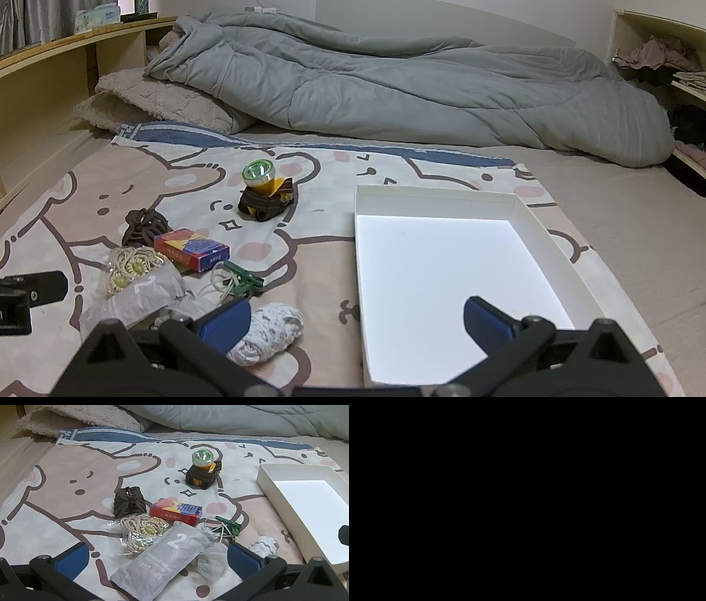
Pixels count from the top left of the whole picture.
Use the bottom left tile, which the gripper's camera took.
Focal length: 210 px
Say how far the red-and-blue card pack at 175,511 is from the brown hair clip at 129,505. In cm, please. 8.7 centimetres.
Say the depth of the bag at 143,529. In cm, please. 34.4 centimetres.
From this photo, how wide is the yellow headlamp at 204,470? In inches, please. 2.6 inches.
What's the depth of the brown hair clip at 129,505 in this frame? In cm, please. 39.0 centimetres.
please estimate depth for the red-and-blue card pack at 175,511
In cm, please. 37.5 centimetres.
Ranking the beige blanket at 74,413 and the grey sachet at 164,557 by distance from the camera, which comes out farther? The beige blanket.
